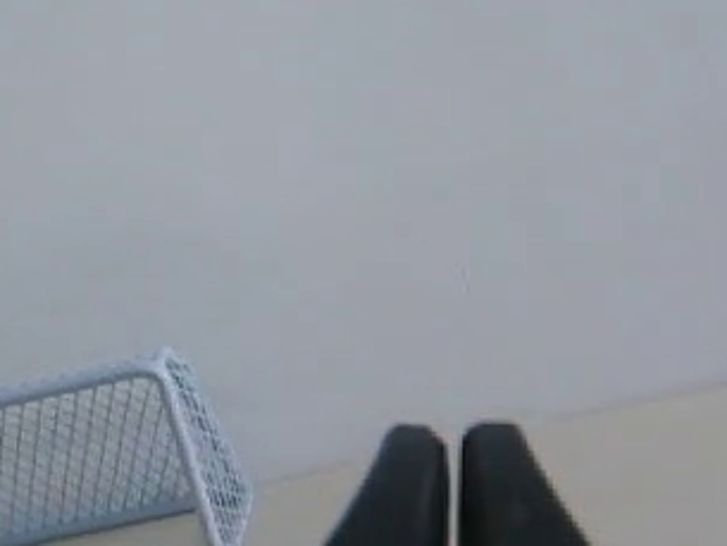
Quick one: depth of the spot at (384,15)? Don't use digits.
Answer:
Sixty-three centimetres
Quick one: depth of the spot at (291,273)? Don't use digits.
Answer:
Sixty-nine centimetres
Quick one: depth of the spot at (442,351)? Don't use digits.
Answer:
Seventy centimetres
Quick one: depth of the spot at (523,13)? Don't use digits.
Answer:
Sixty-two centimetres
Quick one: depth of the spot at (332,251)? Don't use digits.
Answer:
Sixty-eight centimetres
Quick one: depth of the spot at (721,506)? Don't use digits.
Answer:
Fifty-eight centimetres
